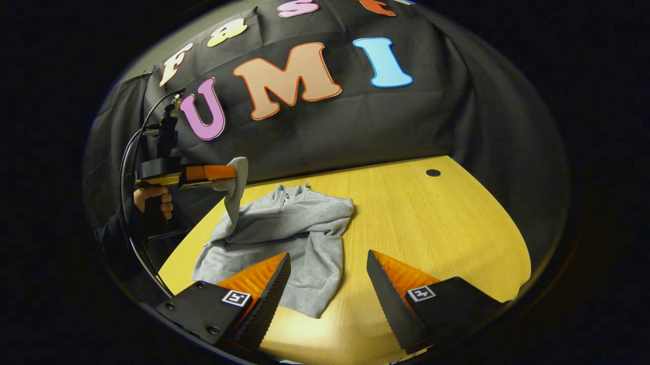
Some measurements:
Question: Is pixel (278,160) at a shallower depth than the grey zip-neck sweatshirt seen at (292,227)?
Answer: no

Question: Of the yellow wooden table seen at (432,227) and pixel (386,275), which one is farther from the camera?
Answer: The yellow wooden table seen at (432,227) sits farther back.

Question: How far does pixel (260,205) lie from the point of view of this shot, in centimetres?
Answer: It's 55.6 cm away.

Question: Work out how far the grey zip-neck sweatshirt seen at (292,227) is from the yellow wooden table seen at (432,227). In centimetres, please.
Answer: About 33.6 cm, straight-line.

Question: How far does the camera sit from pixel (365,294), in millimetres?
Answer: Pixel (365,294) sits about 217 mm away.

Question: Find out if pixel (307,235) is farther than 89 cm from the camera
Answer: no

